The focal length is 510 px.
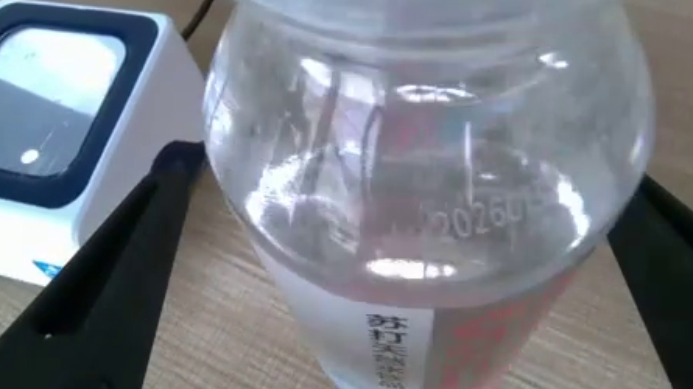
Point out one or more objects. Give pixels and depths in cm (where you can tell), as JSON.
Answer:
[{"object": "scanner", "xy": [35, 125], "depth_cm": 18.8}, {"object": "bottle", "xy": [425, 280]}, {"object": "wooden counter", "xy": [239, 388], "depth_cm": 18.6}]

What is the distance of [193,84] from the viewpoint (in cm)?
22.8

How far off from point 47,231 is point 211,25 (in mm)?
160

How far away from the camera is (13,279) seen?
21.6cm

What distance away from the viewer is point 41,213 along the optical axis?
0.170 meters

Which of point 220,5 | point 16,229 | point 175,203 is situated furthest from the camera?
point 220,5

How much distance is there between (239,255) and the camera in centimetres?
21.3

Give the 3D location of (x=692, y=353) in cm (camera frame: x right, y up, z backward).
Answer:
(5.7, -2.6, -8.3)

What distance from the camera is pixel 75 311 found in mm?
79

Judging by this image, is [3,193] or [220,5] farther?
[220,5]

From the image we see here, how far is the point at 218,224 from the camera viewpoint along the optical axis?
0.223 metres

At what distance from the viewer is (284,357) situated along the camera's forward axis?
19.1cm

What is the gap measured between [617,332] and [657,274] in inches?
4.19

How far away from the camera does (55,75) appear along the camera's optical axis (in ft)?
0.645

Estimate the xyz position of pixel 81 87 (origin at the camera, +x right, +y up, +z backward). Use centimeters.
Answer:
(-10.2, 4.1, -19.2)

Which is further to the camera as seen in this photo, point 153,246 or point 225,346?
point 225,346

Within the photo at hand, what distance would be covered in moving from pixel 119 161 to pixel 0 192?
40 millimetres
